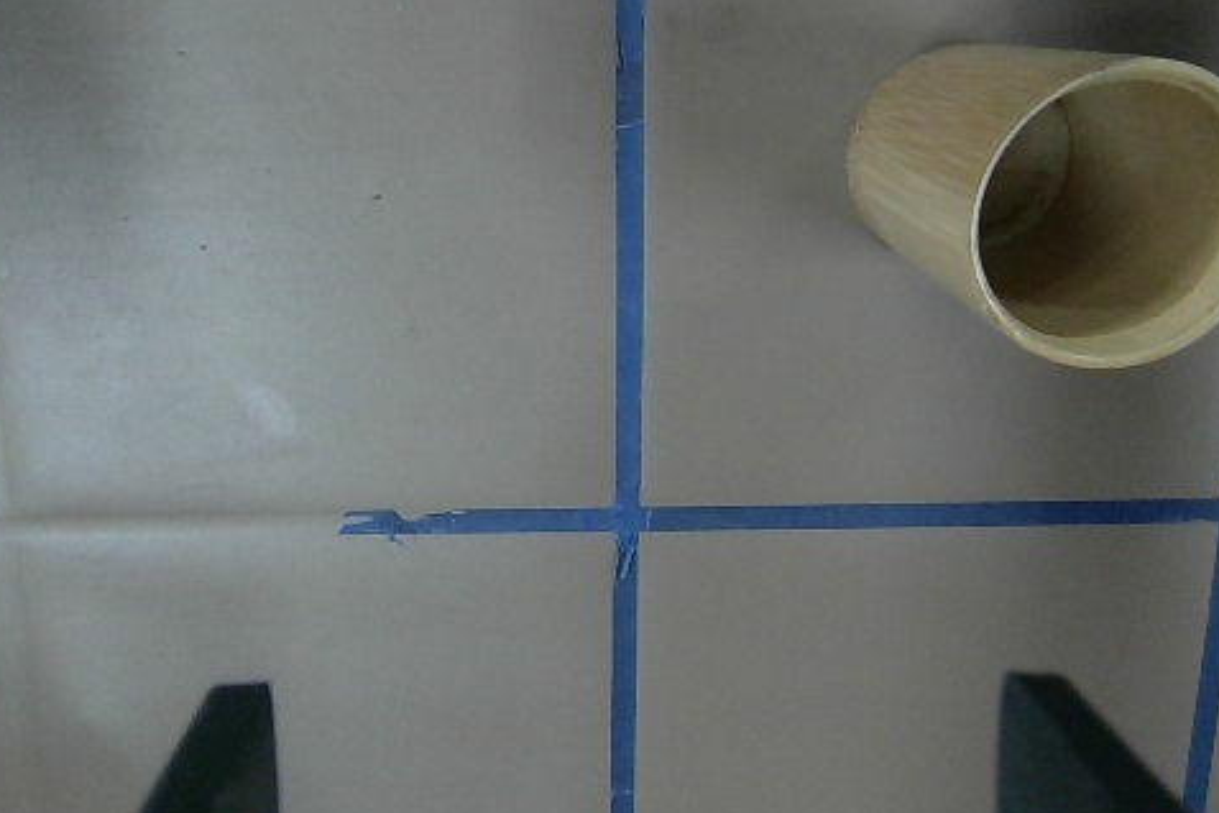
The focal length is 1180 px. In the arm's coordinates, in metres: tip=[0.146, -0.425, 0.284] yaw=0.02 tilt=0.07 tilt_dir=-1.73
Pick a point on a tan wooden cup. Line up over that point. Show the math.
Tan wooden cup: pixel (1089, 198)
Going straight down, the gripper lands at: (585, 305)
Offset right in the image ~ 0.170 m
Offset up in the image ~ 0.042 m
Image right, in the arm's axes = (cos(yaw), sin(yaw)) = (cos(0.02), sin(0.02)) = (1.000, 0.020)
Image up, in the arm's axes = (-sin(yaw), cos(yaw)) = (-0.020, 1.000)
Move = offset right * image right + offset up * image up = 0.170 * (1.000, 0.020) + 0.042 * (-0.020, 1.000) = (0.169, 0.045) m
Goal = tip + move = (0.146, -0.425) + (0.169, 0.045) = (0.315, -0.380) m
Distance to move = sqrt(0.169**2 + 0.045**2) = 0.175 m
Lined up before the move (within 0.02 m)? 0.175 >= 0.02, so no
